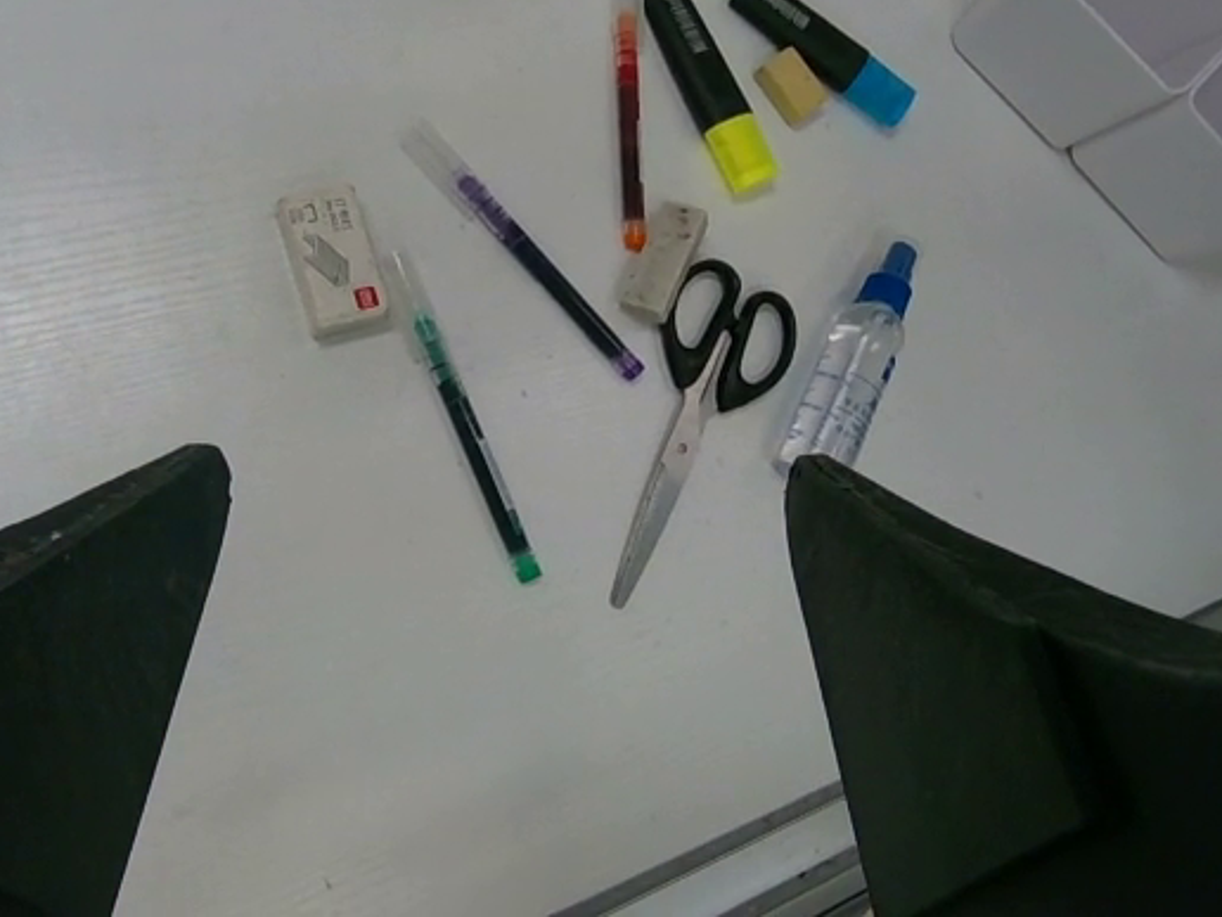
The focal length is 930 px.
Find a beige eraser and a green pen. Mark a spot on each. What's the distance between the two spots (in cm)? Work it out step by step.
Beige eraser: pixel (785, 77), depth ≈ 44.4 cm
Green pen: pixel (410, 302), depth ≈ 37.4 cm
Gap in the image plane ≈ 20.4 cm
Depth gap = 44.4 − 37.4 = 7.0 cm
Distance = √(gap in the image plane² + depth gap²) = √(20.4² + 7.0²) = 21.6 cm
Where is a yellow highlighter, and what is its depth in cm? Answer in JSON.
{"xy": [716, 100], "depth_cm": 42.5}
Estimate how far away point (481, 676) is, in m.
0.354
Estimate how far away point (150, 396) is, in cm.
33.7
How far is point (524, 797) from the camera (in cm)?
35.0
